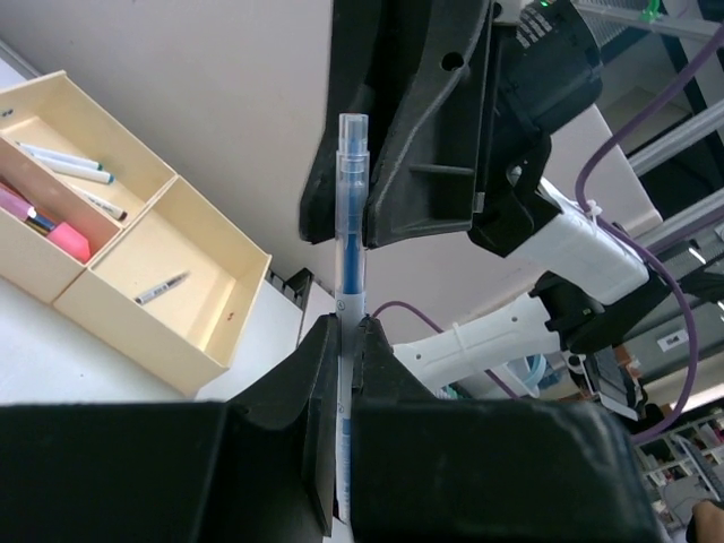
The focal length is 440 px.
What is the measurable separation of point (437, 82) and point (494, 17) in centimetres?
5.2

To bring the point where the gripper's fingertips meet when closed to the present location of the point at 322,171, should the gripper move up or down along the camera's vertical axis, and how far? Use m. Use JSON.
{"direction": "up", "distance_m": 0.050}

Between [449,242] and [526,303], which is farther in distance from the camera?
[449,242]

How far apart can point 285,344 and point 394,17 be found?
557mm

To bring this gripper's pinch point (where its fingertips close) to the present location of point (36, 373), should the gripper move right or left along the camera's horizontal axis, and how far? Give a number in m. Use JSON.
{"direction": "left", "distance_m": 0.280}

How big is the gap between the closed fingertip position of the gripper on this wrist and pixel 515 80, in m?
0.182

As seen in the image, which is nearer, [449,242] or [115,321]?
[115,321]

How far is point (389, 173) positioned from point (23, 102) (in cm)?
52.9

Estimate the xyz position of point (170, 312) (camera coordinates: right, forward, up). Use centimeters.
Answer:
(-23.5, 53.0, -5.0)

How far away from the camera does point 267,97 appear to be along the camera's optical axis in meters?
0.665

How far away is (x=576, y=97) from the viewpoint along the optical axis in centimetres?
26.1

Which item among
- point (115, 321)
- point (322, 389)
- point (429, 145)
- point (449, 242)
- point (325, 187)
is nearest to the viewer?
point (322, 389)

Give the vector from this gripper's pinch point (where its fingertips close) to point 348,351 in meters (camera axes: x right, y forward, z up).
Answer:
(0.001, -0.008, -0.007)

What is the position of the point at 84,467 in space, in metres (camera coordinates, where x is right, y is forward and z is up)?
(-0.020, 0.031, -0.014)

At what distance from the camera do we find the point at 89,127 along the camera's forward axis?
21.25 inches

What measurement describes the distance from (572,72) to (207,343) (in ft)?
1.566

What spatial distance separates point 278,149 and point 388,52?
0.558 metres

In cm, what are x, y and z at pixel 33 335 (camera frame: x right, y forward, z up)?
(-30.2, 39.8, -5.8)

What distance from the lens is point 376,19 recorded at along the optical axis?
177 millimetres

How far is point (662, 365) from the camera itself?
3.666 metres

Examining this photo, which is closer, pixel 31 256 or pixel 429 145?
pixel 429 145

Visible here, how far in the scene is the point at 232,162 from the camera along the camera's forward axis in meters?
0.722

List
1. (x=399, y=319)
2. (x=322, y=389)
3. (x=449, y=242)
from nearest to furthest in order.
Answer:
(x=322, y=389) → (x=449, y=242) → (x=399, y=319)

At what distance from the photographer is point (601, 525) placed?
2.8cm

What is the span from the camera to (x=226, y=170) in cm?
72.9

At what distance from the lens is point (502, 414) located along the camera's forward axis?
3.3 cm

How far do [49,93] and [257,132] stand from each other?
0.271 metres
